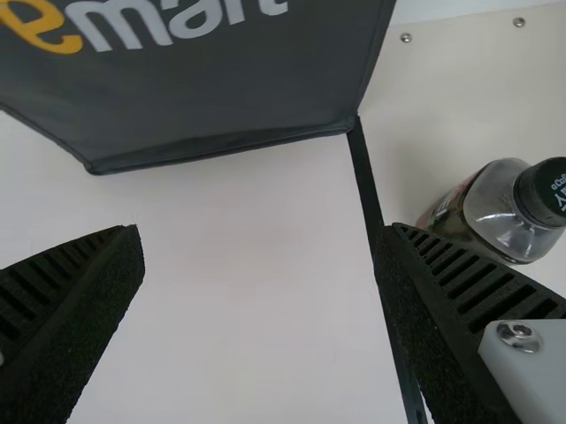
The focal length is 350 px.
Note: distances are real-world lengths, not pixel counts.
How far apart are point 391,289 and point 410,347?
1.8cm

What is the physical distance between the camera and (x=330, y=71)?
10.82 inches

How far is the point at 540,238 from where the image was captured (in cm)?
21.8

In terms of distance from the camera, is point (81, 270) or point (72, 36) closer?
point (81, 270)

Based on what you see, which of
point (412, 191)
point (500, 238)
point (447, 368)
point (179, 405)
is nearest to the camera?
point (447, 368)

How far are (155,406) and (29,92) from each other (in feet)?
0.923

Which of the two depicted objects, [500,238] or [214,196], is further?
[214,196]

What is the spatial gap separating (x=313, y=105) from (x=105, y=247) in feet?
0.863

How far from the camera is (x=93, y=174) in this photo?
37.3 centimetres

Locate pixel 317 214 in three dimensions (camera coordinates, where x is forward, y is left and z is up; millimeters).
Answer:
(362, -36, -3)

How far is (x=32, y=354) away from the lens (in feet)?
0.208

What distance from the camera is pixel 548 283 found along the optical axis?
0.341m

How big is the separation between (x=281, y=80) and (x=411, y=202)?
0.189m

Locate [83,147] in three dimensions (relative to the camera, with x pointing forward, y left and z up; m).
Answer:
(0.331, 0.192, 0.061)

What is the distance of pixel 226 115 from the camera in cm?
30.4

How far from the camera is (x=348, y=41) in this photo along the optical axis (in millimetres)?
244

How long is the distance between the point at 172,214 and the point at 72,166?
12.8 cm

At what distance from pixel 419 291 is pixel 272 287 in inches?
10.68

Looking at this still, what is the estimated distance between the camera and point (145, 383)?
1.061 feet

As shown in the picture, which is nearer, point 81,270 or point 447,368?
point 447,368

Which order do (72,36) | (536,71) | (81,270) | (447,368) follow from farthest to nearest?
(536,71) → (72,36) → (81,270) → (447,368)

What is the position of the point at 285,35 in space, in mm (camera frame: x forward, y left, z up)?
(221, -1, 113)

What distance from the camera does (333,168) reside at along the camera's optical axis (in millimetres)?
374
